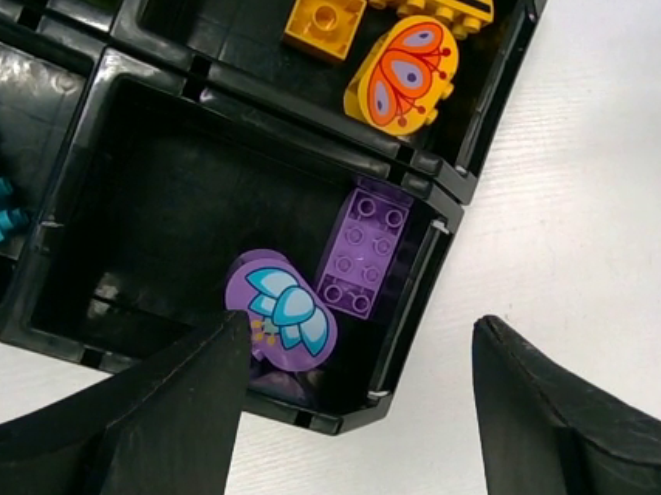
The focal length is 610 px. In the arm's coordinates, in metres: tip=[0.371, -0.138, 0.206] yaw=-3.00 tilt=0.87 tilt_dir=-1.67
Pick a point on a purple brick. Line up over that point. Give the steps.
Purple brick: at (359, 254)
Where the gripper would land: (287, 277)
Gap right in the picture ~ 0.039 m
Gap up in the picture ~ 0.010 m
Picture right, in the arm's axes = (cos(yaw), sin(yaw)) = (cos(-3.00), sin(-3.00)) = (-0.990, -0.141)
Picture up, in the arm's axes = (-sin(yaw), cos(yaw)) = (0.141, -0.990)
Move = gap right * picture right + gap up * picture up = 0.039 * (-0.990, -0.141) + 0.010 * (0.141, -0.990) = (-0.037, -0.015) m
Target = tip + move = (0.371, -0.138) + (-0.037, -0.015) = (0.334, -0.153) m
Length of the move = sqrt((-0.037)**2 + (-0.015)**2) = 0.040 m
Lined up to begin with (within 0.02 m)? 0.040 >= 0.02, so no
